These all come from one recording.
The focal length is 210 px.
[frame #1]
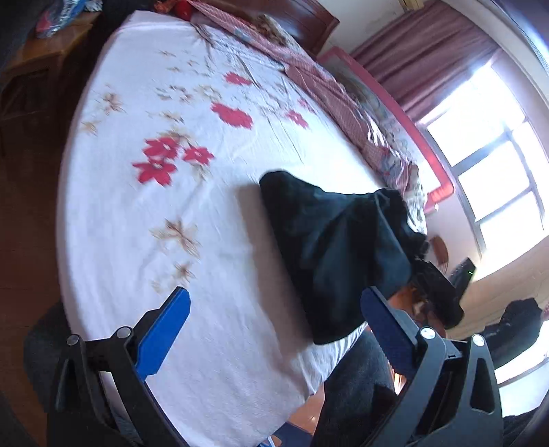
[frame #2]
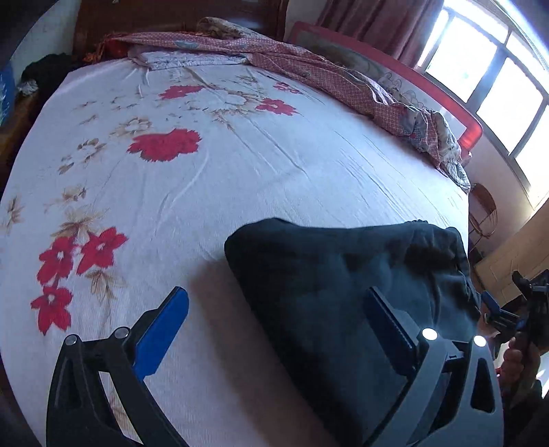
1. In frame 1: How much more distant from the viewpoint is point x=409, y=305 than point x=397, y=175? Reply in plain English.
It's 92.3 cm deeper.
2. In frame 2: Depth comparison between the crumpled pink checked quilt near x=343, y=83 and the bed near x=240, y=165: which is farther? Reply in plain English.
The crumpled pink checked quilt.
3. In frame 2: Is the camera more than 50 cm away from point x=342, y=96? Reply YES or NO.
YES
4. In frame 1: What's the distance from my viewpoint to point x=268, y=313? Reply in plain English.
Close to 24.9 cm.
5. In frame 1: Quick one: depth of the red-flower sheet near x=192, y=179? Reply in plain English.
About 26.3 cm from the camera.
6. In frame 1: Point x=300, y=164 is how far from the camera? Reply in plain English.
Close to 46.9 cm.
